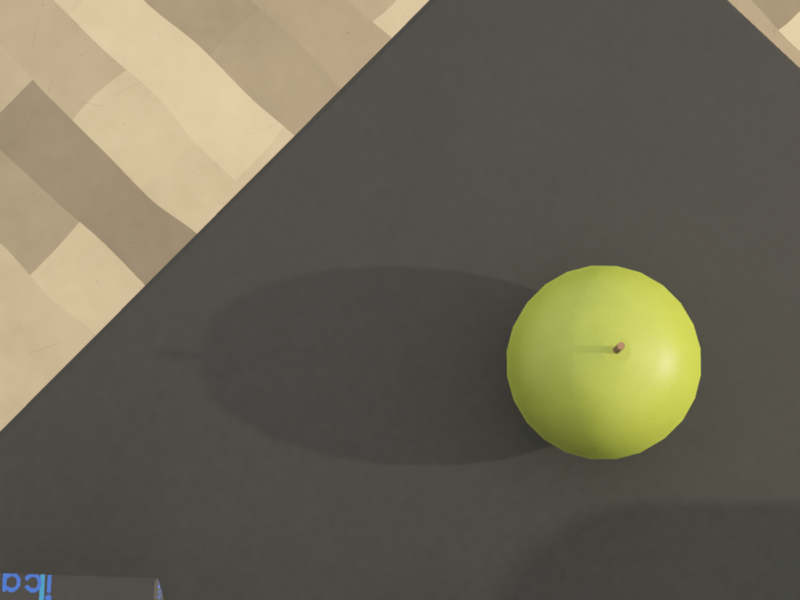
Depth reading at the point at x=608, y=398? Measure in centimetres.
91.4 centimetres
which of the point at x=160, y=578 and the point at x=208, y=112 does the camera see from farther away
the point at x=208, y=112
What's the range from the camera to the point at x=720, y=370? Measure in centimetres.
97.8 centimetres
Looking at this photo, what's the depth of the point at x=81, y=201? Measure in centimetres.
177.0 centimetres
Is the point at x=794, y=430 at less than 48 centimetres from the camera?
no
